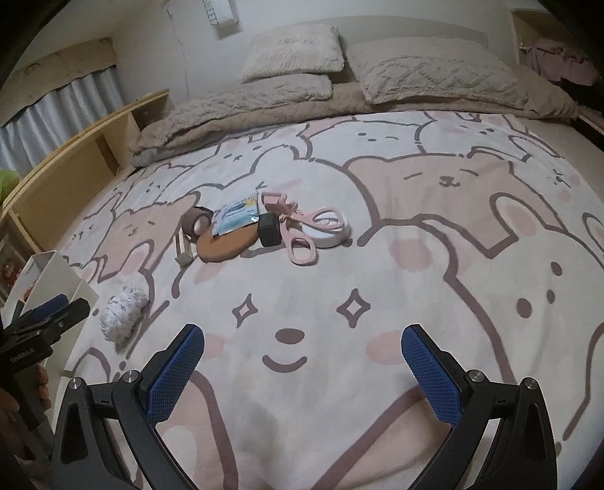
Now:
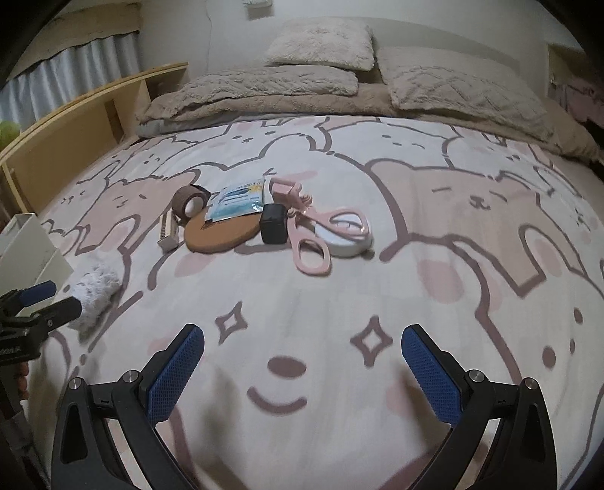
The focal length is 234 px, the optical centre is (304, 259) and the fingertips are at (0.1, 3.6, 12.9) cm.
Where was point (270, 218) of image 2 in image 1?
[265, 225]
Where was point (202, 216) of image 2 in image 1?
[209, 232]
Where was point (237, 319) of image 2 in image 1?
[249, 307]
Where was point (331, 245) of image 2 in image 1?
[316, 239]
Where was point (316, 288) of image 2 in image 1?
[307, 275]
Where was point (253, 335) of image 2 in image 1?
[263, 316]
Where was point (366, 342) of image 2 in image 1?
[349, 309]
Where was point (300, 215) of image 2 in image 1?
[289, 219]
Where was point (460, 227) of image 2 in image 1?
[430, 207]
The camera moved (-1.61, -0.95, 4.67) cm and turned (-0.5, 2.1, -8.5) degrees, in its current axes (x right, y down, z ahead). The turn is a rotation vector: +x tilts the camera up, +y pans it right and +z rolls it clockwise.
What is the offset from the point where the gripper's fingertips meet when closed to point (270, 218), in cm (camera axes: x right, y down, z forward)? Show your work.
In image 1: (265, 225)
Lens distortion: small
Corrected for the turn = (265, 225) rotated by (0.5, -2.1, 8.5) degrees = (262, 217)
Disparity in x = 262 - 270 = -8 px, too small to triangulate
Estimated depth ≈ 20.6 cm
Right of the camera = (x - centre x) * depth / focal length = (270 - 304) * 20.6 / 234 = -3.0 cm
Down from the camera = (y - centre y) * depth / focal length = (218 - 259) * 20.6 / 234 = -3.6 cm
Offset = (right, down, depth) - fingertips = (-3.0, -3.6, 20.6) - (0.1, 3.6, 12.9) = (-3.1, -7.2, 7.7) cm
Between the fingers? no
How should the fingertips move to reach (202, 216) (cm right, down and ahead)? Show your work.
In image 1: (209, 232)
Lens distortion: small
Corrected for the turn = (209, 232) rotated by (0.5, -2.1, 8.5) degrees = (204, 215)
Disparity in x = 204 - 202 = 2 px, too small to triangulate
Estimated depth ≈ 25.3 cm
Right of the camera ≈ -12.0 cm
Down from the camera ≈ -5.1 cm
Offset = (right, down, depth) - fingertips = (-12.0, -5.1, 25.3) - (0.1, 3.6, 12.9) = (-12.1, -8.7, 12.4) cm
Between the fingers? no
